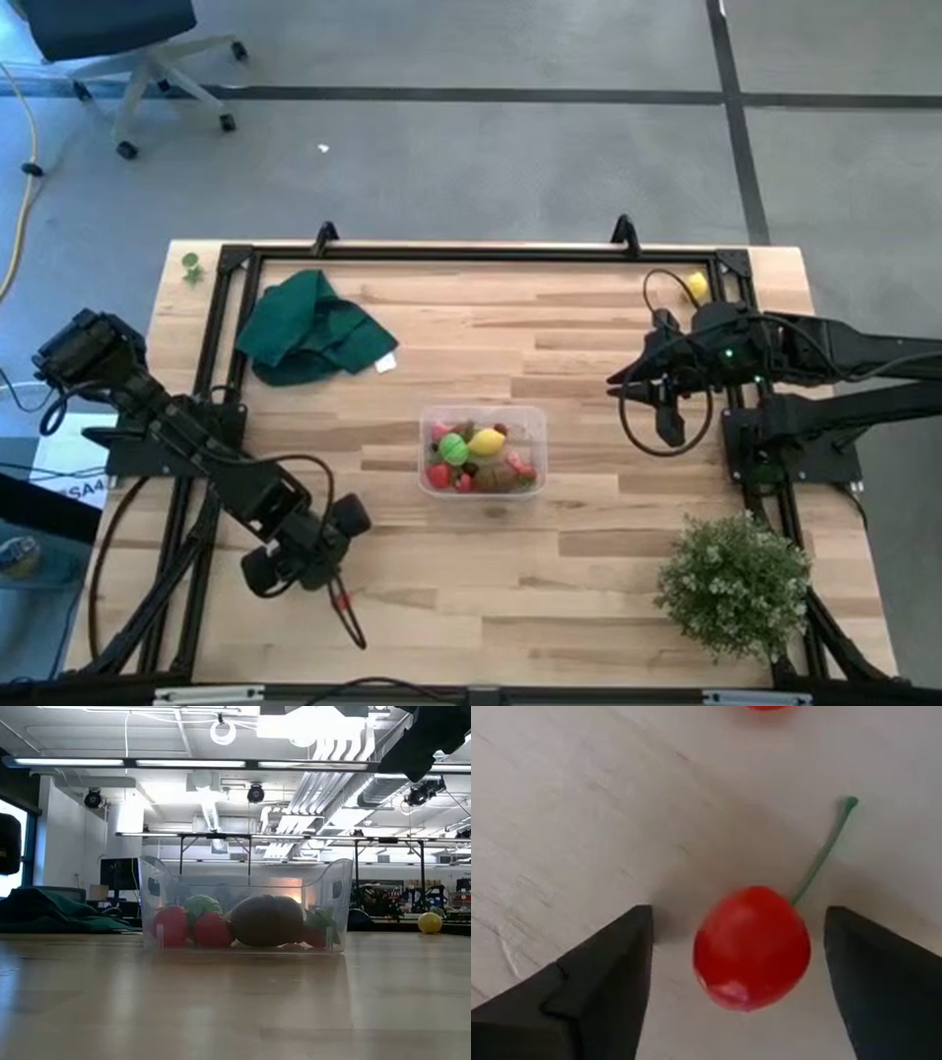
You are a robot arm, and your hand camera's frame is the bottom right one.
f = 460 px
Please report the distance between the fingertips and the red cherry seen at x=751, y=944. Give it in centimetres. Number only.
2.0

